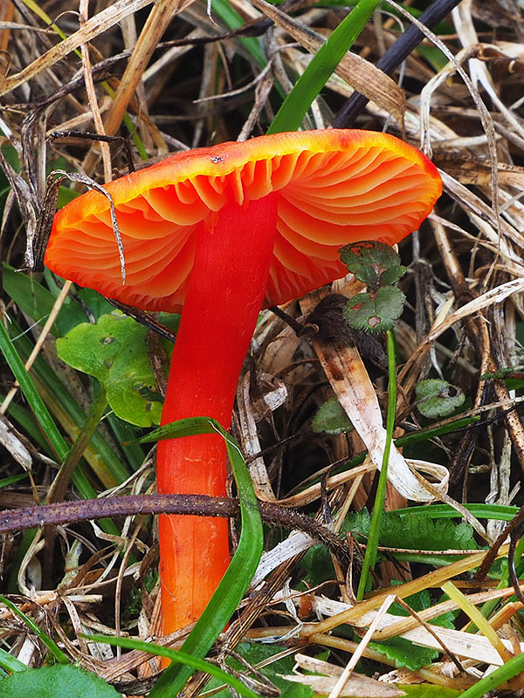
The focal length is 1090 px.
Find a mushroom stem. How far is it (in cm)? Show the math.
Position in the image: (210, 395)
Opposite edges: (168, 632), (237, 207)
Span in pixels = sqrt((237 - 168)**2 + (632 - 207)**2) = 431 px
True span ~ 5.1 cm
Depth = focal length * true span / span in pixels = 1090 * 5.1 / 431 = 12.9 cm
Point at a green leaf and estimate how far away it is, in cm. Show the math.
Position in the image: (416, 531)
Opposite edges: (344, 523), (473, 538)
Span in pixels = sqrt((473 - 344)**2 + (538 - 523)**2) = 130 px
True span ~ 1.5 cm
Depth = focal length * true span / span in pixels = 1090 * 1.5 / 130 = 12.6 cm
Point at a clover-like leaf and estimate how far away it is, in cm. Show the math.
Position in the image: (116, 365)
Opposite edges: (85, 323), (158, 422)
Span in pixels = sqrt((158 - 85)**2 + (422 - 323)**2) = 123 px
True span ~ 1.6 cm
Depth = focal length * true span / span in pixels = 1090 * 1.6 / 123 = 14.2 cm
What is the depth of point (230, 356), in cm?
13.1
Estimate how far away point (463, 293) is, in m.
0.15
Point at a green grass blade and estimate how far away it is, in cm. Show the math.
Position in the image: (382, 472)
Opposite edges: (359, 600), (390, 333)
Span in pixels = sqrt((390 - 359)**2 + (600 - 333)**2) = 269 px
True span ~ 3.0 cm
Depth = focal length * true span / span in pixels = 1090 * 3.0 / 269 = 12.2 cm
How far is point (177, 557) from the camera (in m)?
0.13
